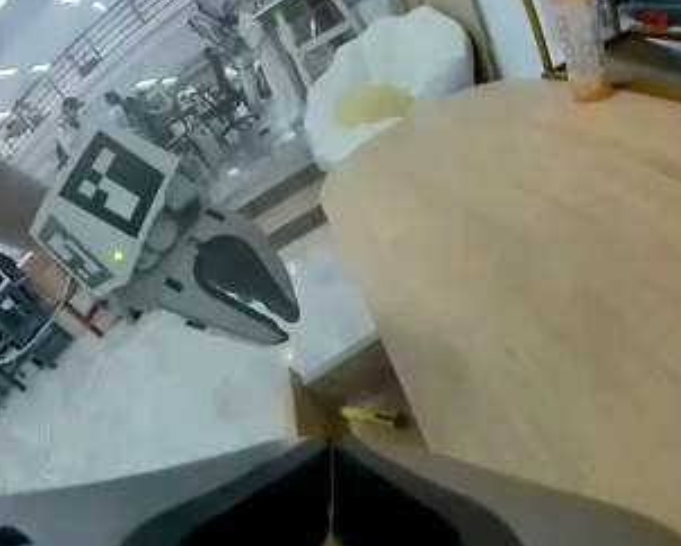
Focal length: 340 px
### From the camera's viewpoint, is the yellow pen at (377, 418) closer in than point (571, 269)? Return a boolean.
False

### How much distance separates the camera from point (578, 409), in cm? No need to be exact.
19 centimetres.

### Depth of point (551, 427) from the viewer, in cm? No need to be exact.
19 centimetres.

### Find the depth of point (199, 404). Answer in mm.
1183 millimetres.

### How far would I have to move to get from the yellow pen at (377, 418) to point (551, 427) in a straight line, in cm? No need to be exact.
23 centimetres.

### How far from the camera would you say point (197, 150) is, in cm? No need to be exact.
325 centimetres.

